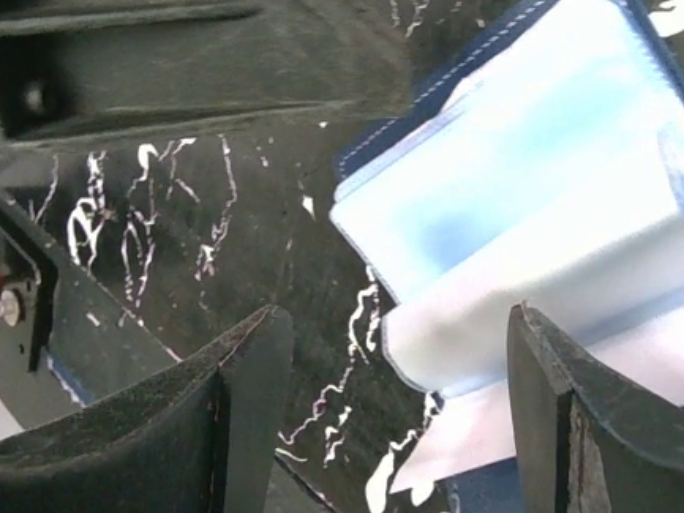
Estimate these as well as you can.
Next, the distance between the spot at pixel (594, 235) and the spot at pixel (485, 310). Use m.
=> ~0.035m.
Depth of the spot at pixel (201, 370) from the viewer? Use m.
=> ~0.107m.
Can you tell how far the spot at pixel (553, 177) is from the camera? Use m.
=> ~0.161m.
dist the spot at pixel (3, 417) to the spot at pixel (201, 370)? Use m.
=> ~0.394m.
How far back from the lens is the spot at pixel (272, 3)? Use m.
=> ~0.132m.
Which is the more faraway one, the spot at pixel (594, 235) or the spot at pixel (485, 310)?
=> The spot at pixel (485, 310).
